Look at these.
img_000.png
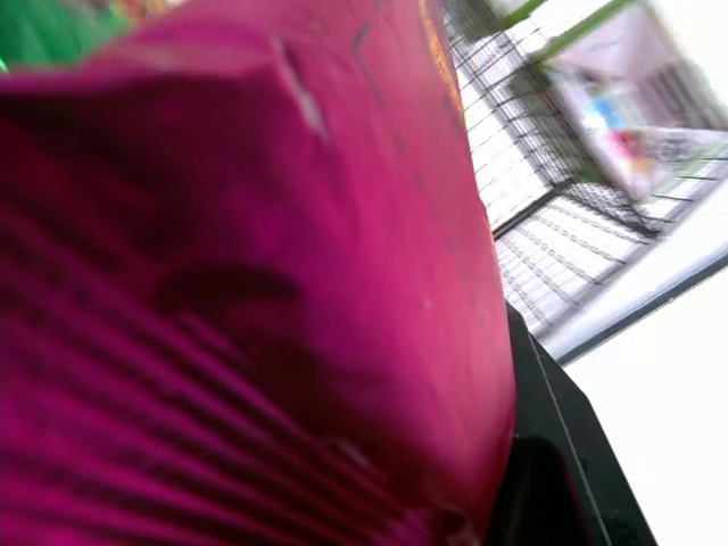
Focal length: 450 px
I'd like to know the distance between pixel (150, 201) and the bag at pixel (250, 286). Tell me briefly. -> approx 1.4 cm
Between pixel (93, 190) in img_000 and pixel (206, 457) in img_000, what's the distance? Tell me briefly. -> Just about 3.1 cm.
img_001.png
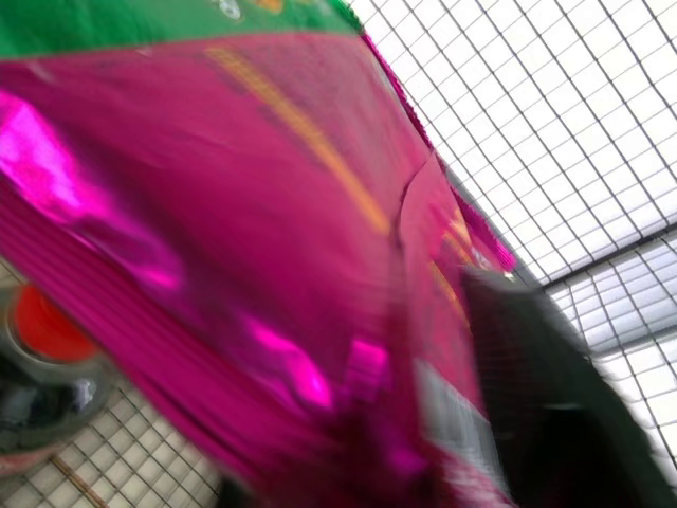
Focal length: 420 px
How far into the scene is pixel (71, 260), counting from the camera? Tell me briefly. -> Roughly 6.7 cm.
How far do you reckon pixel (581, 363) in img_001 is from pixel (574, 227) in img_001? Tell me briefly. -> Close to 75.8 cm.
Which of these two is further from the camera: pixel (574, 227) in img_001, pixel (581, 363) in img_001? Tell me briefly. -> Pixel (574, 227) in img_001 is further.
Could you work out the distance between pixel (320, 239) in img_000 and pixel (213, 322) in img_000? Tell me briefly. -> It's about 1.6 cm.
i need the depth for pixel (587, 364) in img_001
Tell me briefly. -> I'd estimate 6.4 cm.
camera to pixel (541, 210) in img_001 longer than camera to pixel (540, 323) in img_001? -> Yep
